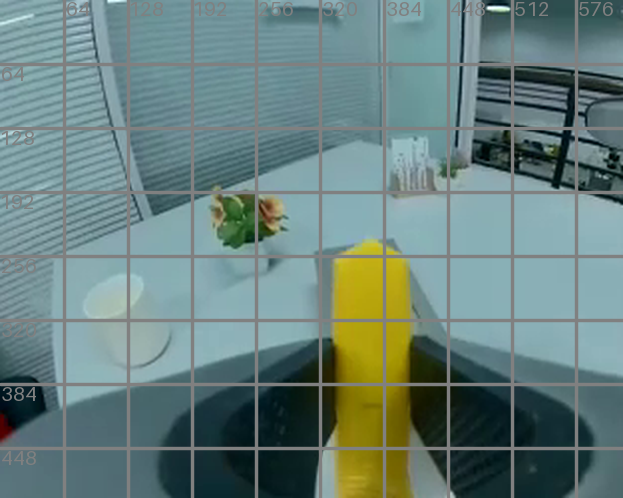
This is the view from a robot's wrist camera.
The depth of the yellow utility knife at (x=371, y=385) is 10.6cm.
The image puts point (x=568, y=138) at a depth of 146.3cm.
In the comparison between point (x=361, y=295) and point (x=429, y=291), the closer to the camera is point (x=361, y=295).
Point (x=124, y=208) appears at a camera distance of 83.5cm.
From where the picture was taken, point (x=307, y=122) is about 108.9cm away.
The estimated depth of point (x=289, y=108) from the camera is 101.8cm.
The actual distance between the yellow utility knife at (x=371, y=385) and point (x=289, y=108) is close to 107.2cm.
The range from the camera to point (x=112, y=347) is 35.0cm.
